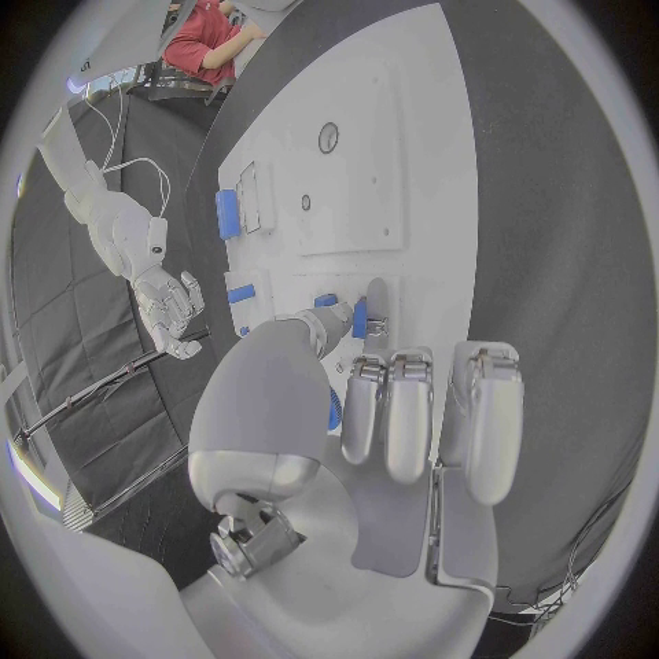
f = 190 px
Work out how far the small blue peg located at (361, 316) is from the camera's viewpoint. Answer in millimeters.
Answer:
130 mm
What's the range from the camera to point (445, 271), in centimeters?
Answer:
10.9 cm
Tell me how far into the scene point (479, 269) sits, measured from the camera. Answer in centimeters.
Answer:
9.8 cm
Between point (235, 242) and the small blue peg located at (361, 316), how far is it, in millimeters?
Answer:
276 mm
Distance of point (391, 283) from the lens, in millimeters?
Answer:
132 mm
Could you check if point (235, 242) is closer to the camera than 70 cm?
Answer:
Yes
